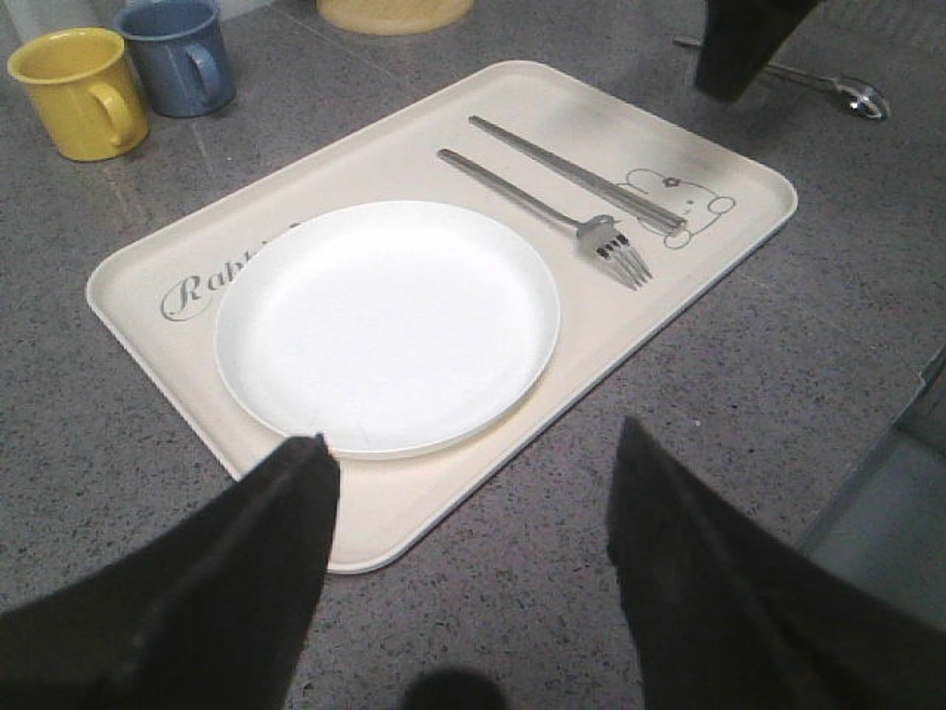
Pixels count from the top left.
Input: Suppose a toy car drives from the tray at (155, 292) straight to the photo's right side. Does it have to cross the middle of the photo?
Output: Yes.
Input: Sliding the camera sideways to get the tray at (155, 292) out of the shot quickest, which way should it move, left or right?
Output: Right.
